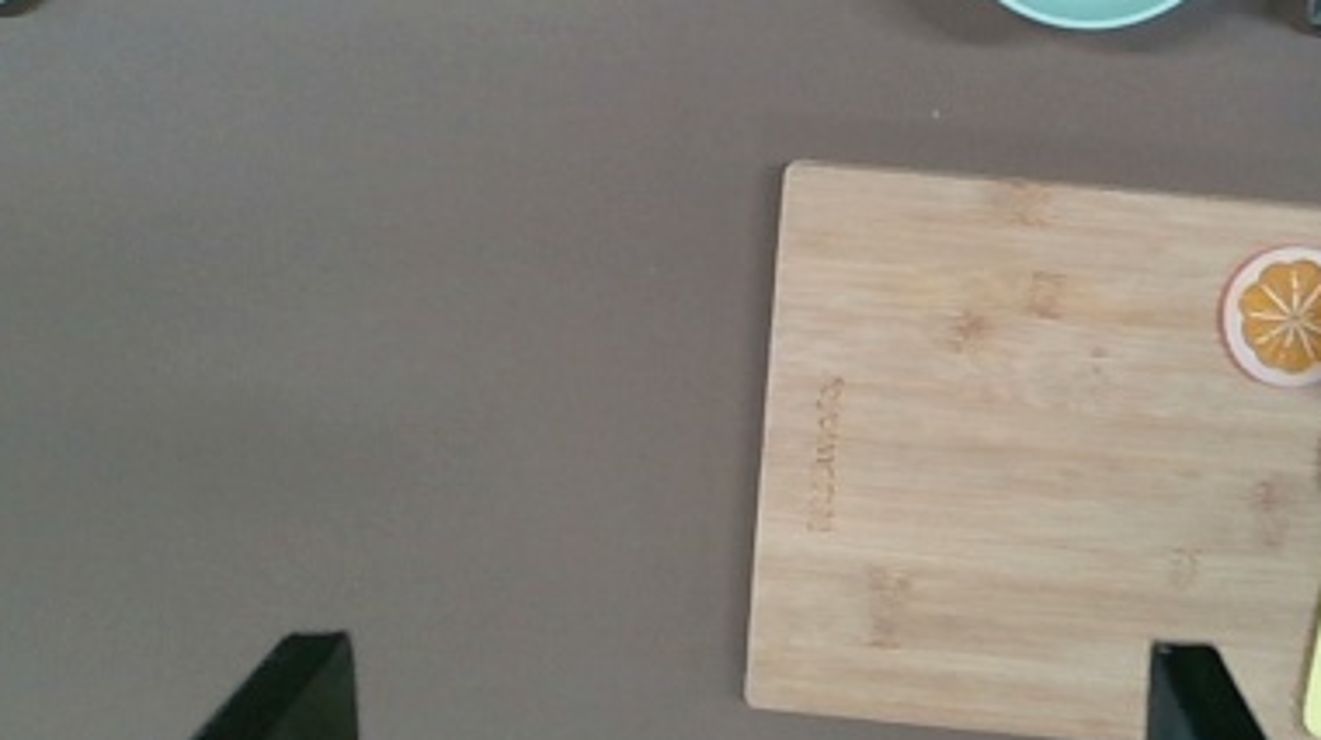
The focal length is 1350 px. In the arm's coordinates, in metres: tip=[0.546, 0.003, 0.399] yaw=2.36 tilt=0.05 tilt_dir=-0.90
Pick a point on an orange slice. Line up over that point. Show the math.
Orange slice: at (1298, 300)
Spot straight below the gripper: (864, 226)
Error right in the picture ≈ 0.176 m
Error up in the picture ≈ -0.031 m
Picture right, in the arm's axes = (cos(yaw), sin(yaw)) = (cos(2.36), sin(2.36)) = (-0.710, 0.704)
Picture up, in the arm's axes = (-sin(yaw), cos(yaw)) = (-0.704, -0.710)
Move = error right · picture right + error up · picture up = 0.176 · (-0.710, 0.704) + (-0.031) · (-0.704, -0.710) = (-0.103, 0.146) m
New position = tip + move = (0.546, 0.003) + (-0.103, 0.146) = (0.443, 0.149) m
Length of the move = √((-0.103)² + 0.146²) = 0.179 m
Already lined up (within 0.02 m)? 0.179 ≥ 0.02, so no
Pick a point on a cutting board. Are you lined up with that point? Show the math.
Cutting board: at (1027, 474)
Spot straight below the gripper: (864, 226)
Error right in the picture ≈ 0.067 m
Error up in the picture ≈ -0.106 m
Picture right, in the arm's axes = (cos(yaw), sin(yaw)) = (cos(2.36), sin(2.36)) = (-0.710, 0.704)
Picture up, in the arm's axes = (-sin(yaw), cos(yaw)) = (-0.704, -0.710)
Move = error right · picture right + error up · picture up = 0.067 · (-0.710, 0.704) + (-0.106) · (-0.704, -0.710) = (0.027, 0.122) m
New position = tip + move = (0.546, 0.003) + (0.027, 0.122) = (0.573, 0.125) m
Length of the move = √(0.027² + 0.122²) = 0.125 m
Lined up (within 0.02 m)? 0.125 ≥ 0.02, so no
